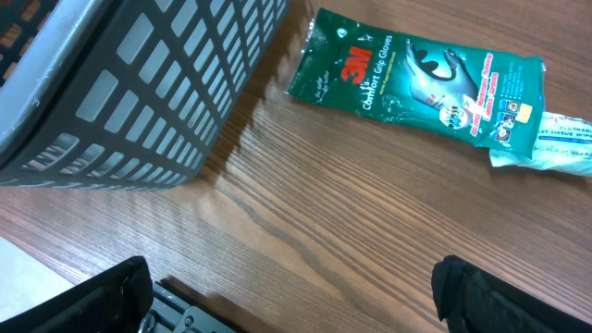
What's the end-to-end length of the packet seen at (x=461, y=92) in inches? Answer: 11.8 inches
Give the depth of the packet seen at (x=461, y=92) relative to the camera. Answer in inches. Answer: 14.6 inches
